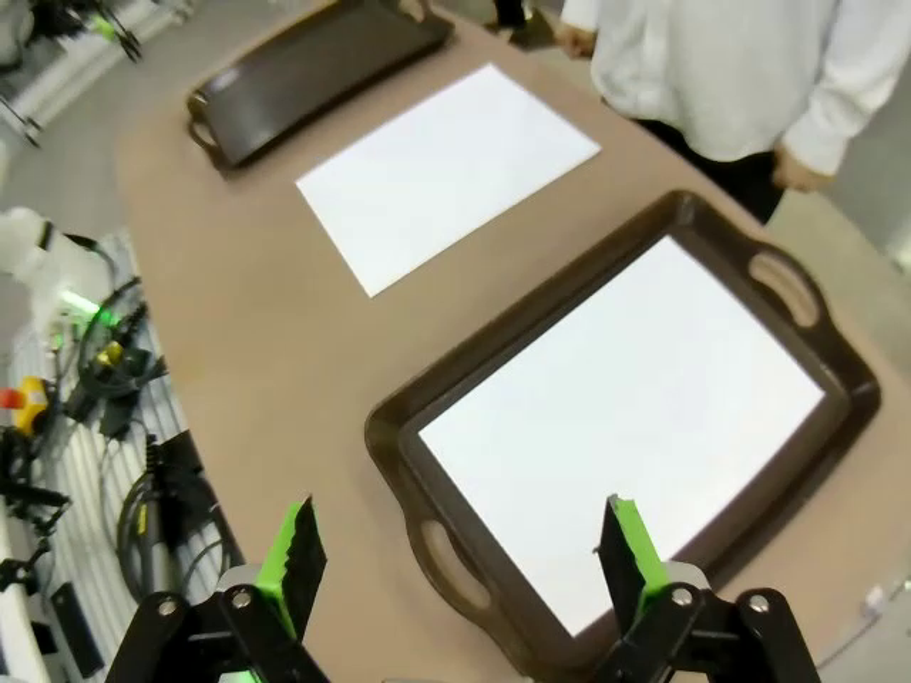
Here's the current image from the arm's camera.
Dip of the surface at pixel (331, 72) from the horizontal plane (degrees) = 1 degree
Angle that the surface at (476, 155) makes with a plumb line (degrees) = 89 degrees
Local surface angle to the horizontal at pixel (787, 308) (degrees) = 7 degrees
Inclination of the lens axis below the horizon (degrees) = 64 degrees
